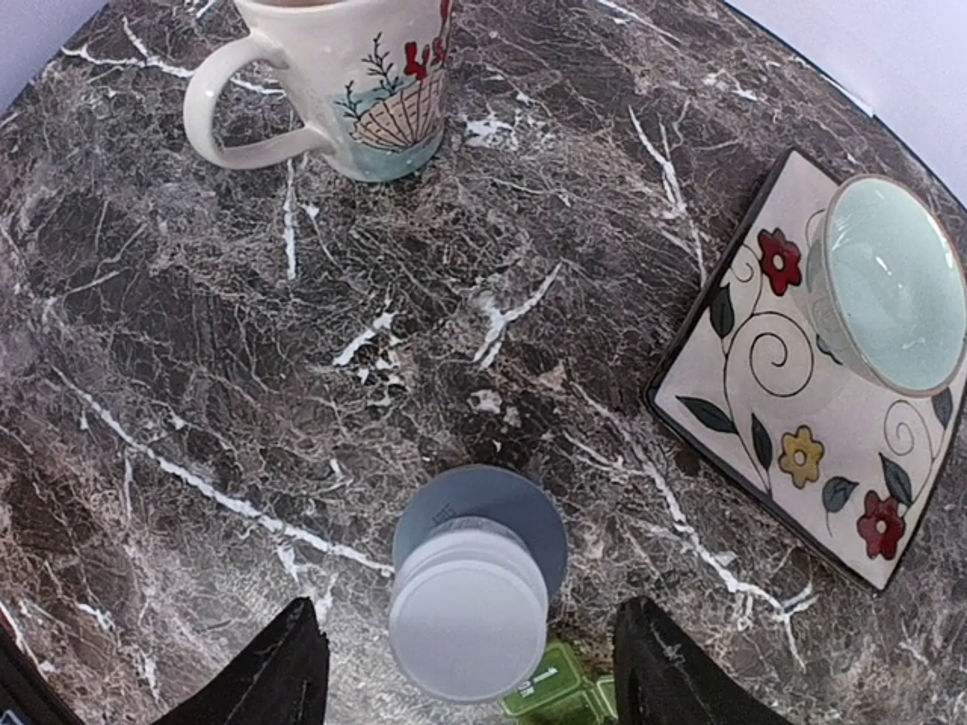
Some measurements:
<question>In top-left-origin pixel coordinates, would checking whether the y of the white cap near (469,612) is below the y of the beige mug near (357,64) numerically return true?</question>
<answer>No</answer>
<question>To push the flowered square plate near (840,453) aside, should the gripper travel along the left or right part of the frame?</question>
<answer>Right</answer>
